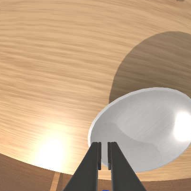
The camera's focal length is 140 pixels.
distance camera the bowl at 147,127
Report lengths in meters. approx. 0.179 m
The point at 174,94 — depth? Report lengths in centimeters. approx. 13.3 cm
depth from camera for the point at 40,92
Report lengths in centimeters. approx. 17.0 cm
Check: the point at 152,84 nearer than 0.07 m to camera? nope
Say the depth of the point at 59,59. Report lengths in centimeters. approx. 14.9 cm
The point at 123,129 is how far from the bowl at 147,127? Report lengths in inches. approx. 1.3 in
